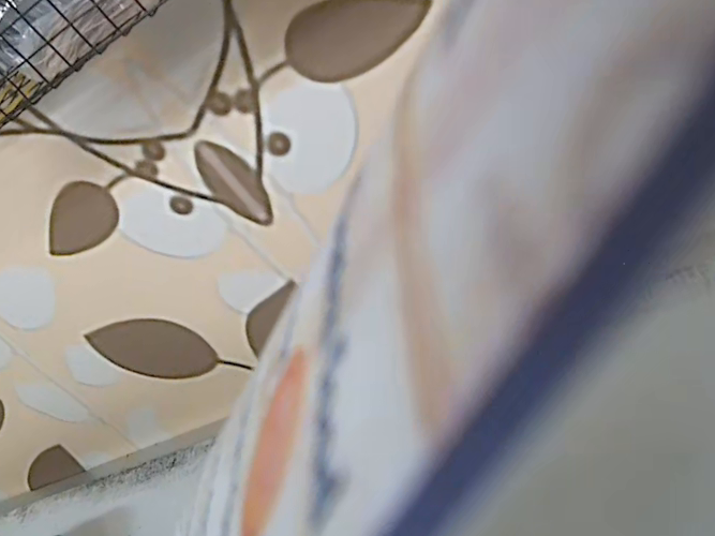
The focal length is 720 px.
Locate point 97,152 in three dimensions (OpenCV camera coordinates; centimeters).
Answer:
(-18.3, -7.6, 47.8)

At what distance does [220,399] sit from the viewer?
2.106 ft

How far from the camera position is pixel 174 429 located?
2.209 feet

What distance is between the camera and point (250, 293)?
55.9 cm

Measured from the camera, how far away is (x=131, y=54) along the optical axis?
42.7 centimetres

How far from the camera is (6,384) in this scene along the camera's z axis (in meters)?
0.651

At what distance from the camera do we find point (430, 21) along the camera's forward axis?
0.420 metres

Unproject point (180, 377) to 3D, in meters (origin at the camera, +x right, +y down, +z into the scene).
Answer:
(-0.156, 0.090, 0.627)

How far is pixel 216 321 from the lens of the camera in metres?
0.581

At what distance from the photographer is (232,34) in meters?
0.420

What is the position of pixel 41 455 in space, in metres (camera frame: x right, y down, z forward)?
(-0.331, 0.185, 0.721)

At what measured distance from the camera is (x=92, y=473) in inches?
28.11
